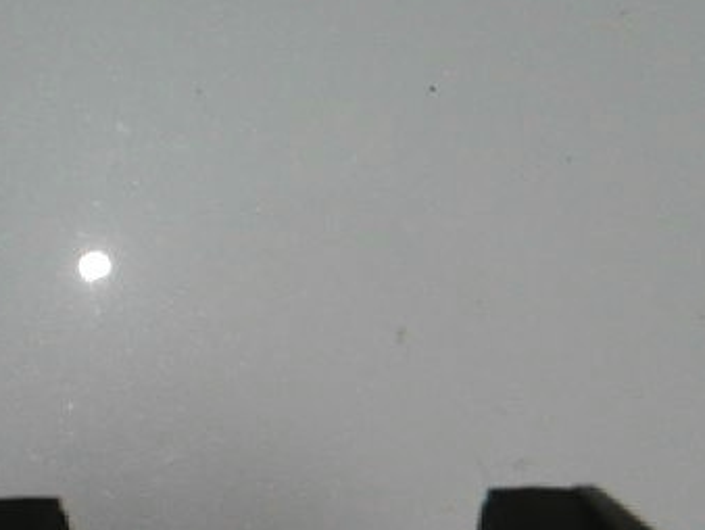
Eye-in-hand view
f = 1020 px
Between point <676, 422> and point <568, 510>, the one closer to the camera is point <568, 510>.
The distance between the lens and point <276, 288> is 38.9 cm.
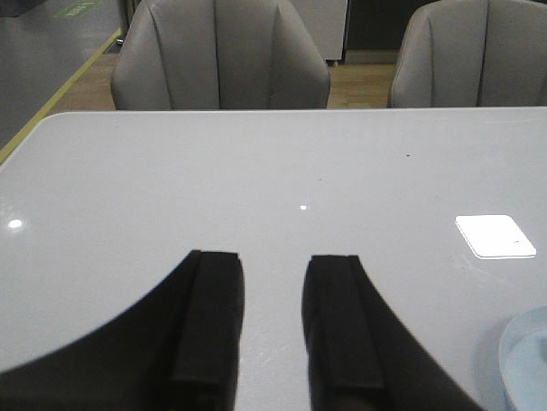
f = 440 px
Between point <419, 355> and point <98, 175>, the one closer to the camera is point <419, 355>.
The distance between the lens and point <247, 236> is 54.2 cm.
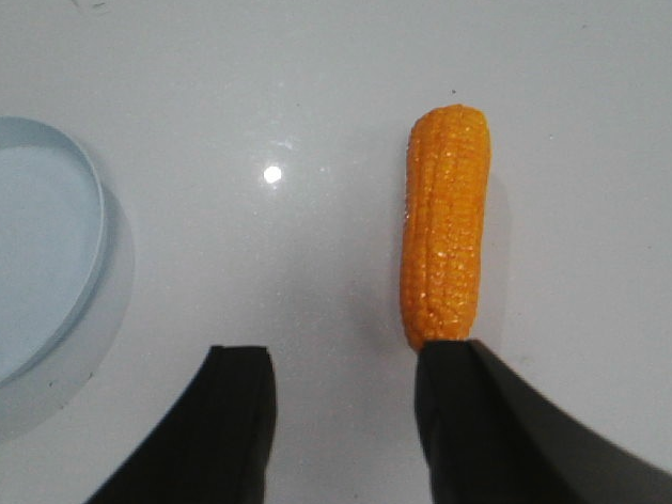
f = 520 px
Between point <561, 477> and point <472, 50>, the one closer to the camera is point <561, 477>.
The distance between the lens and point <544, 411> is 8.6 cm.
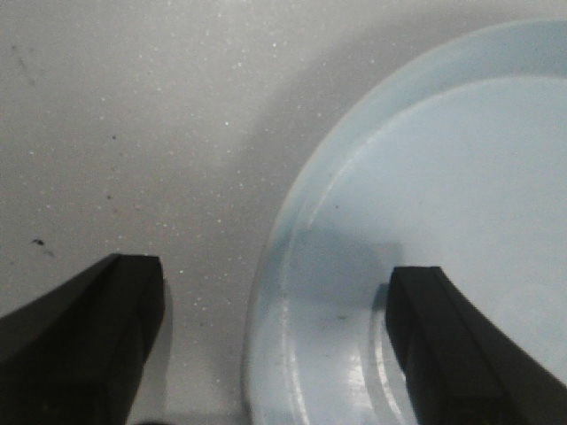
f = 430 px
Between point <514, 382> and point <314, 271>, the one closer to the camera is point <514, 382>.
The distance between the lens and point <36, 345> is 7.3 cm.
